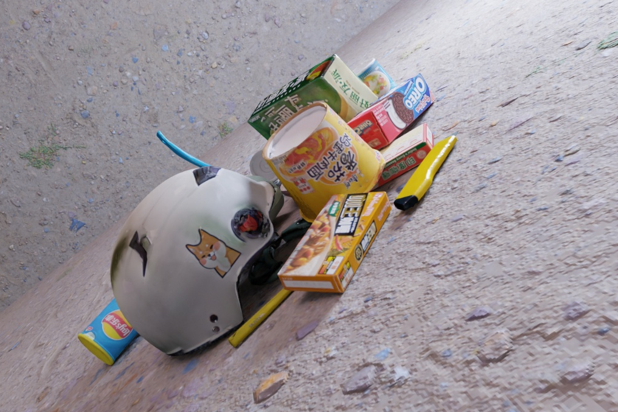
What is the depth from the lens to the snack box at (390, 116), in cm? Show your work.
Opposite edges: (360, 137), (429, 87)
True span across the line of sight ≈ 13.1 cm
Apparent span = √((429 - 360)² + (137 - 87)²) = 85 px
Focal length ≈ 560 px
Distance from the camera = focal length · true span / apparent span = 560 · 13.1 / 85 = 86.3 cm
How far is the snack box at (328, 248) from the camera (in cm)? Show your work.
Opposite edges: (373, 191), (306, 291)
True span across the line of sight ≈ 13.6 cm
Apparent span = √((373 - 306)² + (291 - 191)²) = 120 px
Distance from the camera = focal length · true span / apparent span = 560 · 13.6 / 120 = 63.5 cm
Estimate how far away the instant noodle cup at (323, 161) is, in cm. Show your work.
Opposite edges: (308, 105), (365, 192)
True span across the line of sight ≈ 14.0 cm
Apparent span = √((365 - 308)² + (192 - 105)²) = 104 px
Distance from the camera = focal length · true span / apparent span = 560 · 14.0 / 104 = 75.4 cm
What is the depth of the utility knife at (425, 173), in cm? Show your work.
Opposite edges: (452, 135), (401, 209)
True span across the line of sight ≈ 10.8 cm
Apparent span = √((452 - 401)² + (209 - 135)²) = 90 px
Distance from the camera = focal length · true span / apparent span = 560 · 10.8 / 90 = 67.2 cm
